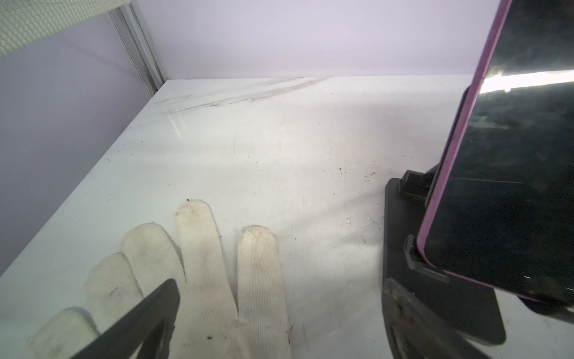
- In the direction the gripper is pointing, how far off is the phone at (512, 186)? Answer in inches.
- 0.9 inches
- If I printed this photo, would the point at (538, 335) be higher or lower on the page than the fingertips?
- lower
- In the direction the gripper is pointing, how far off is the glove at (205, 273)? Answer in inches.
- 1.8 inches
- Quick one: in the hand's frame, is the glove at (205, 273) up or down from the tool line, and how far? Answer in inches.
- down by 1.7 inches
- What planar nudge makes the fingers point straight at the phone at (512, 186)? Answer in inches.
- right by 4.4 inches, up by 1.6 inches
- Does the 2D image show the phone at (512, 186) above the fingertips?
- yes
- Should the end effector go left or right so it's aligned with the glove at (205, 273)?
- left
